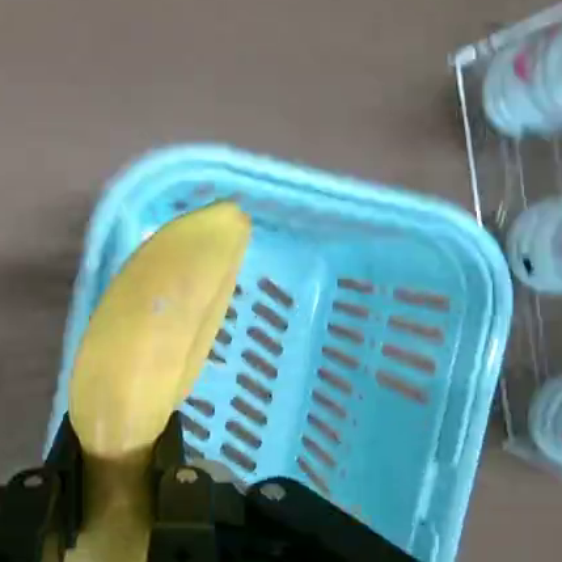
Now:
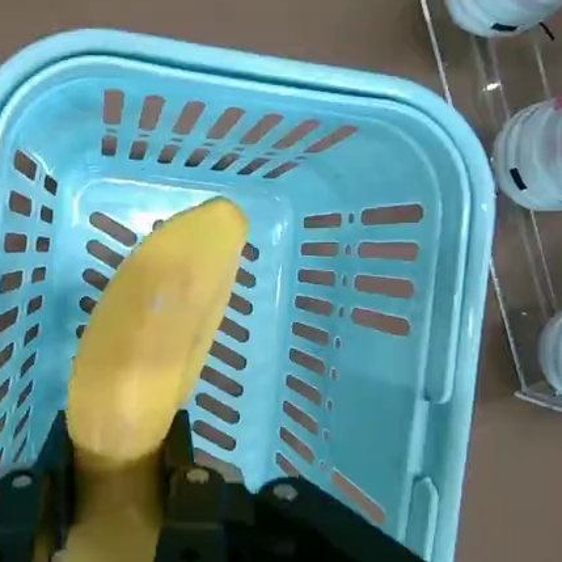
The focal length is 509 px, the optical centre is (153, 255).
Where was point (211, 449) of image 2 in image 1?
[233, 470]
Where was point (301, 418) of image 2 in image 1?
[319, 453]
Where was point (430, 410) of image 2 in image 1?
[439, 470]
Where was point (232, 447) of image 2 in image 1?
[252, 468]
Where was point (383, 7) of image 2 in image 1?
[425, 94]
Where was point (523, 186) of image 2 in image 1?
[532, 274]
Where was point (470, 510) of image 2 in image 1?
hidden
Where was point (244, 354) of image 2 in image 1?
[271, 389]
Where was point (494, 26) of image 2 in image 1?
[522, 132]
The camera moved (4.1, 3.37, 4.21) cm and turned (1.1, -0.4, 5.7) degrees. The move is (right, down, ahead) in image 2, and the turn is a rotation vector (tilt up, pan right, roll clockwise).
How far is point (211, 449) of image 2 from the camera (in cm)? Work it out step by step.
In image 1: (233, 470)
Lens distortion: small
Corrected for the turn = (233, 470) rotated by (-1.1, 0.4, -5.7) degrees = (259, 473)
Shift in x = 259 - 211 = 48 px
Pixels from centre = 259 - 153 = 106 px
Depth = (focal length * move right - pixels from centre * move ahead) / shift = (509 * 4.1 - 106 * 4.21) / 48 = (2086.9 - 446.26) / 48 = 1640.64 / 48 = 34.2 cm
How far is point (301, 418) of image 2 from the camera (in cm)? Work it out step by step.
In image 1: (319, 453)
Lens distortion: small
Corrected for the turn = (319, 453) rotated by (-1.1, 0.4, -5.7) degrees = (344, 447)
Shift in x = 344 - 301 = 43 px
Pixels from centre = 344 - 153 = 191 px
Depth = (focal length * move right - pixels from centre * move ahead) / shift = (509 * 4.1 - 191 * 4.21) / 43 = (2086.9 - 804.11) / 43 = 1282.79 / 43 = 29.8 cm
